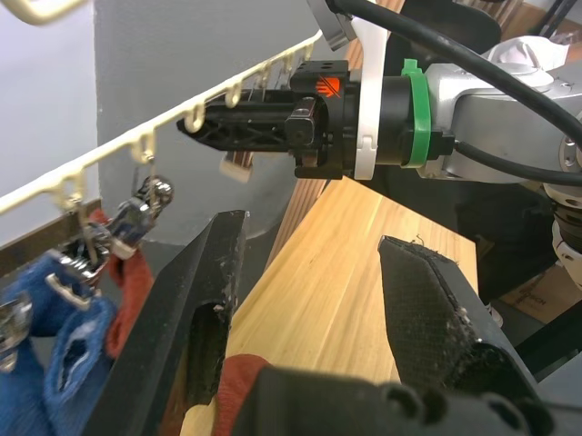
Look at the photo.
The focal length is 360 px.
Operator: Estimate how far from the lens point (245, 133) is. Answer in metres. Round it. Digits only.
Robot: 0.19
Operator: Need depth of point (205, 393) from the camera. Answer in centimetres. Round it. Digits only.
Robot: 7
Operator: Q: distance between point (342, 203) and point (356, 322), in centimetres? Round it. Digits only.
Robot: 23
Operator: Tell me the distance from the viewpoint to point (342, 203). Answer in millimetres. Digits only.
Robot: 602
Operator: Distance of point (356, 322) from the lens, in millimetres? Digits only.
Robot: 421
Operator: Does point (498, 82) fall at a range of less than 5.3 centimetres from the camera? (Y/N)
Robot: N
